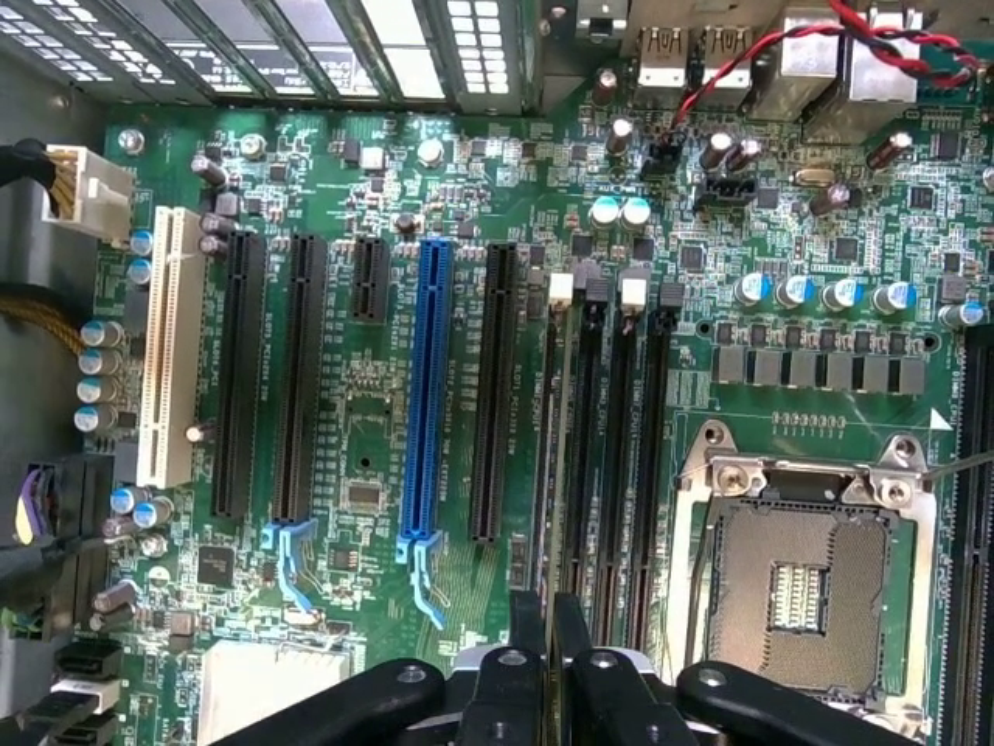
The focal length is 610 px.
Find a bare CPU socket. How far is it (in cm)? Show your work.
Position in the image: (800, 577)
Edge pixels: (675, 564), (930, 587)
Apparent span = sqrt((930 - 675)^2 + (587 - 564)^2) = 256 px
Physical span ≈ 7.6 cm
Depth = focal length * physical span / apparent span = 610 * 7.6 / 256 = 18.1 cm
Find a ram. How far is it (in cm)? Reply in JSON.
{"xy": [547, 468], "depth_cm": 19.0}
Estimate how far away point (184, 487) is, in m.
0.200
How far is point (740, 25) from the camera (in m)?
0.168
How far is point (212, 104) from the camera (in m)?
0.200
